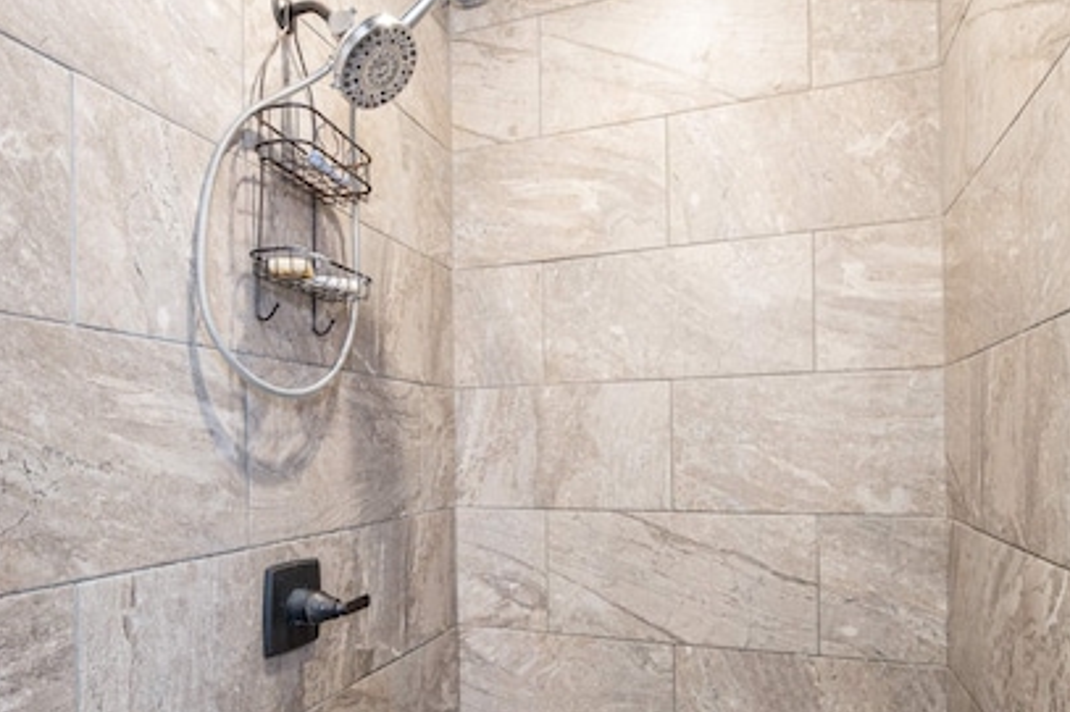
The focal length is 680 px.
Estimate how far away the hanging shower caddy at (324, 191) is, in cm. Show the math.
Endpoints: (313, 105), (312, 333)
Actual size ~ 37.3 cm
Apparent size = sqrt((313 - 312)**2 + (333 - 105)**2) = 228 px
Distance = focal length * actual size / apparent size = 680 * 37.3 / 228 = 111.2 cm
